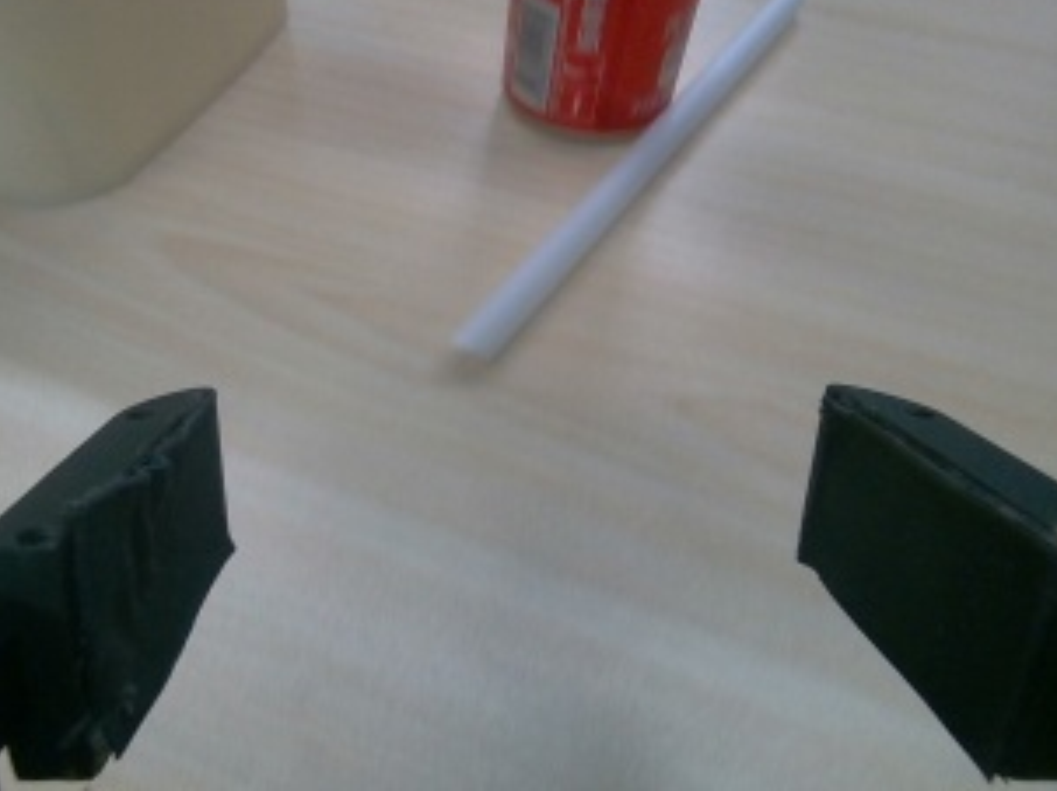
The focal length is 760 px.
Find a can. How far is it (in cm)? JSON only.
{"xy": [600, 12], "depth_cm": 21.8}
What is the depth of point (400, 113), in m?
0.254
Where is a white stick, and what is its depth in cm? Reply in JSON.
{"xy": [530, 288], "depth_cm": 20.5}
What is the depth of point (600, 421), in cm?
18.1
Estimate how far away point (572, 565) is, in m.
0.159
